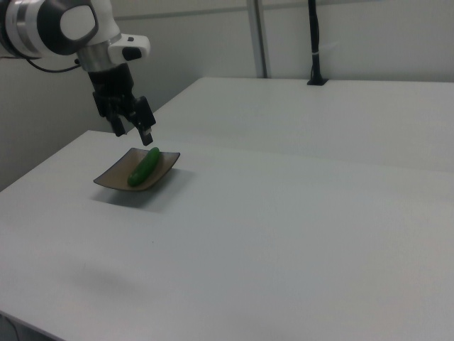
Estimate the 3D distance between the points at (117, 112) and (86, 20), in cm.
21.7
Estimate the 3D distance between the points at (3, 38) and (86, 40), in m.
0.13
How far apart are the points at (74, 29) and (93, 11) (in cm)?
5.9
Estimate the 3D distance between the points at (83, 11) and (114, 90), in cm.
16.1
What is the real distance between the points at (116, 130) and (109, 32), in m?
0.23
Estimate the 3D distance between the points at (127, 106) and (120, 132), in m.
0.12
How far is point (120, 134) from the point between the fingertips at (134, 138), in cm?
4.4
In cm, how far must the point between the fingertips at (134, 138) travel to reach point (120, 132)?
4.4
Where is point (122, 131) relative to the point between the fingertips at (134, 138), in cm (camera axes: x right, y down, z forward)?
-3.2, -1.7, 2.6
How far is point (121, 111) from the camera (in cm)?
83.8
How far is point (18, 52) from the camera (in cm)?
70.2
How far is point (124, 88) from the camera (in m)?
0.81
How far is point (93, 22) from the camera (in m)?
0.70
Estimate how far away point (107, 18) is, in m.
0.75
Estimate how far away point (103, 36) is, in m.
0.75
